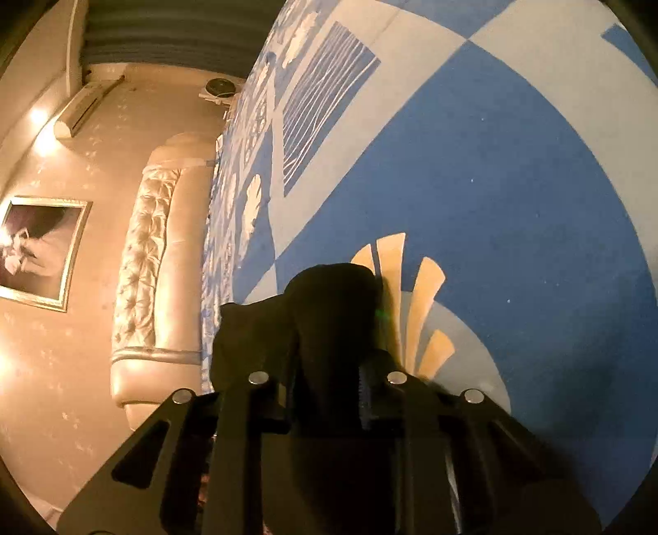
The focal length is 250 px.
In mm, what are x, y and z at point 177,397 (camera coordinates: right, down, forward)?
(-50, 44, 64)

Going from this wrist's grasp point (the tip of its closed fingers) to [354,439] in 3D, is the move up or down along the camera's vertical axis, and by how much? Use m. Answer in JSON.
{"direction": "down", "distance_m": 0.028}

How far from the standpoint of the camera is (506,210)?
2.39 inches

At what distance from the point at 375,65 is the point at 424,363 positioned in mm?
165

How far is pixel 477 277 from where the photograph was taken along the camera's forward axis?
0.228 ft

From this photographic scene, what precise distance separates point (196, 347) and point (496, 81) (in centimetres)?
134.4

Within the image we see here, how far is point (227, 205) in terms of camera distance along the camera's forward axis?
0.691 meters

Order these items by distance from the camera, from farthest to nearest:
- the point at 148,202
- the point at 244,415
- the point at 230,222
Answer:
the point at 148,202
the point at 230,222
the point at 244,415

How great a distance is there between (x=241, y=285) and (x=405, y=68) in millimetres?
347

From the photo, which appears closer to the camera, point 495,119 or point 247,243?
point 495,119

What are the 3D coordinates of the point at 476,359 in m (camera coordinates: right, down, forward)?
(0.046, 0.029, 0.066)

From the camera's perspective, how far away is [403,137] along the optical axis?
0.101 meters

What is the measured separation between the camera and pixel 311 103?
0.205 metres

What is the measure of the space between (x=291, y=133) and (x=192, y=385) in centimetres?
121.4

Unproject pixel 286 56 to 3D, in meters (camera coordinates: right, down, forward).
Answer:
(-0.081, -0.391, 0.349)

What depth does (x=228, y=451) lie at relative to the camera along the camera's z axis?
0.150 ft

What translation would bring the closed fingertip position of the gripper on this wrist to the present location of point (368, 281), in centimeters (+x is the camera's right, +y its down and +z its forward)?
(1.6, -3.0, -1.9)

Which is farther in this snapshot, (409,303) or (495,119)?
(409,303)

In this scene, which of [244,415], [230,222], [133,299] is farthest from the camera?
[133,299]

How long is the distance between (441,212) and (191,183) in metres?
1.735

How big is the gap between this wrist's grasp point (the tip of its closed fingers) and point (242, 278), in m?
0.269

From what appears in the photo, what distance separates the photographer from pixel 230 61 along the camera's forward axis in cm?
196.9

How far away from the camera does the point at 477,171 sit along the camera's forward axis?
0.069 metres

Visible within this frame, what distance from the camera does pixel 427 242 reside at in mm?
88

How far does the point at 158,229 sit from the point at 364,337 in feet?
5.285

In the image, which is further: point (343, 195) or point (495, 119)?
point (343, 195)

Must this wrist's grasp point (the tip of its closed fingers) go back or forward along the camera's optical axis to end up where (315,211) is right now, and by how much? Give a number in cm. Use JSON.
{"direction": "forward", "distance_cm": 4.3}
